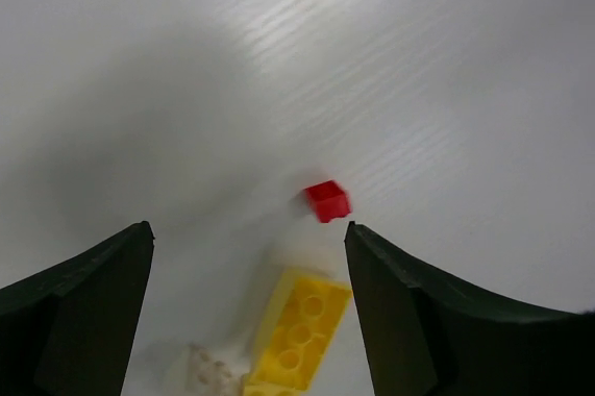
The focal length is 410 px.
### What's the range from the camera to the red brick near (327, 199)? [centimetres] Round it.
18 cm

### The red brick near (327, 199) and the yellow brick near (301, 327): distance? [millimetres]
67 mm

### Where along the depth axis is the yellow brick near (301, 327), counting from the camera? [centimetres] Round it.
20 cm

